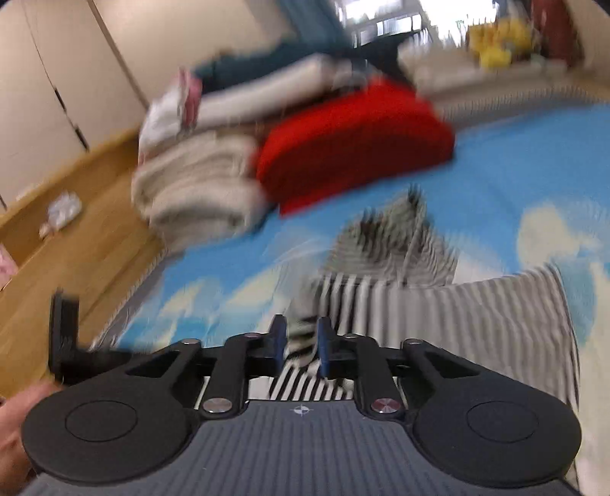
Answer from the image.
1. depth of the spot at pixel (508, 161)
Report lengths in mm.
roughly 541 mm
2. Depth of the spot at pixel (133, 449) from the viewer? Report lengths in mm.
roughly 38 mm
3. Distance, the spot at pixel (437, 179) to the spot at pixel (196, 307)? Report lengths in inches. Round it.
roughly 28 in
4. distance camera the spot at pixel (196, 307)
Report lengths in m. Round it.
roughly 0.70 m
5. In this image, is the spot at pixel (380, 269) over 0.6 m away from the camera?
no
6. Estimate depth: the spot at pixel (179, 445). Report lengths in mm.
roughly 42 mm
